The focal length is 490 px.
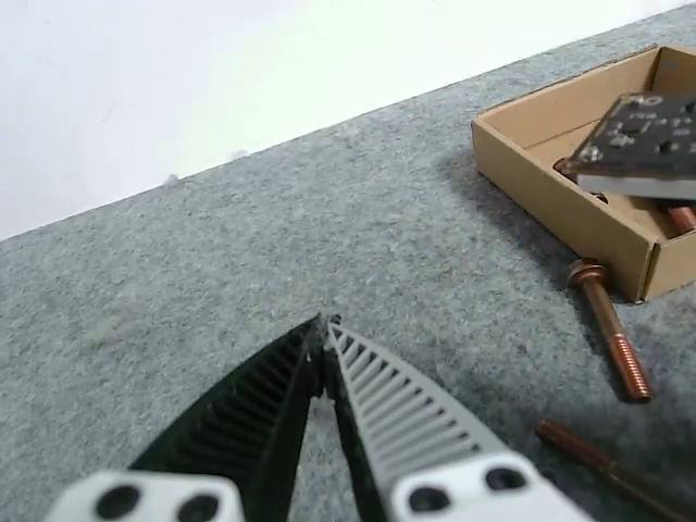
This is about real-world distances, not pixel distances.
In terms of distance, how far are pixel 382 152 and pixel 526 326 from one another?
0.679 feet

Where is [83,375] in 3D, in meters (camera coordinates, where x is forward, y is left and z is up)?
(0.287, 0.154, -0.065)

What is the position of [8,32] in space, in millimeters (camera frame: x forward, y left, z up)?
(343, 239, 163)

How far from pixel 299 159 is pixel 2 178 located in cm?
24.2

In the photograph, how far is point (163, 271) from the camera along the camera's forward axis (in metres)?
0.34

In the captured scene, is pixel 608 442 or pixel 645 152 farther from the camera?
pixel 608 442

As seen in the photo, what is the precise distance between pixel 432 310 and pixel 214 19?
0.28 m

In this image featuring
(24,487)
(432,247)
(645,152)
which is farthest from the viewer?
(432,247)

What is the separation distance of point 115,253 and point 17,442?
0.502 feet

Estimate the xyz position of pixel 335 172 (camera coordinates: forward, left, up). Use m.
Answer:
(0.394, 0.010, 0.074)

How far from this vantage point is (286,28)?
395 millimetres

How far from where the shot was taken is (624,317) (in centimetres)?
23.7

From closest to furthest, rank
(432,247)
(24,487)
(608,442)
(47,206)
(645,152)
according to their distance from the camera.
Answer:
(645,152), (608,442), (24,487), (432,247), (47,206)

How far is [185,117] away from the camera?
1.357 feet

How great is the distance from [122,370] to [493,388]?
205 millimetres

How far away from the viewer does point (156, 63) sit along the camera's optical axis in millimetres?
383

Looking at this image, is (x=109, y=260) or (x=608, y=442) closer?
(x=608, y=442)

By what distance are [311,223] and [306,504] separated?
0.638 feet

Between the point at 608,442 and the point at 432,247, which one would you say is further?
the point at 432,247

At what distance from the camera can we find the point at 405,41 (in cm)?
42.9

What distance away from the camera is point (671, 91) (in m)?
0.34

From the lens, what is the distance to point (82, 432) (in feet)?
0.84

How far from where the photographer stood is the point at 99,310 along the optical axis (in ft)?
1.08
